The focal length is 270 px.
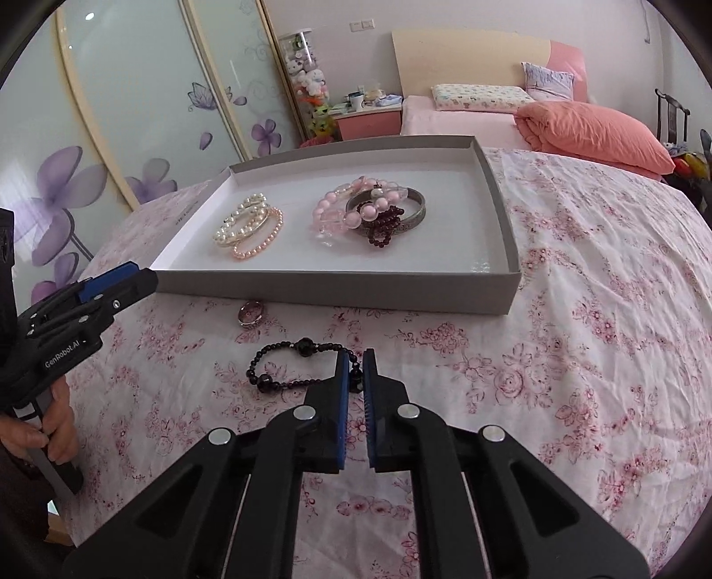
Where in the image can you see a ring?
[250,313]

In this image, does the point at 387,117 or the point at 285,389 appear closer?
the point at 285,389

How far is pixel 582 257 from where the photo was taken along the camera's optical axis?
6.00 inches

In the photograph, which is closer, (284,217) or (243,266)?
(243,266)

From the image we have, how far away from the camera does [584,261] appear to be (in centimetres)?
15.0

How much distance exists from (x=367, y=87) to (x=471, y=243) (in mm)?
2105

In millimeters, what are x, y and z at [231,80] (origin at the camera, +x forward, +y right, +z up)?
(1148, -728, 1231)

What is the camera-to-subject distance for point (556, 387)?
107 mm

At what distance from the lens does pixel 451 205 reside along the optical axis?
0.22m

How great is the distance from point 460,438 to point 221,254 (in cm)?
25.2

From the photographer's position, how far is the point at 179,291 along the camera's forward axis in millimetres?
213

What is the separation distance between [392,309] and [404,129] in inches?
54.93

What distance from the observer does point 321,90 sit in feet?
5.31

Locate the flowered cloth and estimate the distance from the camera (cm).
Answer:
(579, 312), 12.8 cm

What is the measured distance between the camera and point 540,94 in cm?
116.5

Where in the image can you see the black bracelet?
(285, 363)

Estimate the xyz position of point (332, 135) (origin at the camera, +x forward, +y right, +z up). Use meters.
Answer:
(1.835, -0.168, 1.158)

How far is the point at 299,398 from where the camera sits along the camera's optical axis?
13.8 cm

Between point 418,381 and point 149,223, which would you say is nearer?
point 418,381

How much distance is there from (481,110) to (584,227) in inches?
60.77
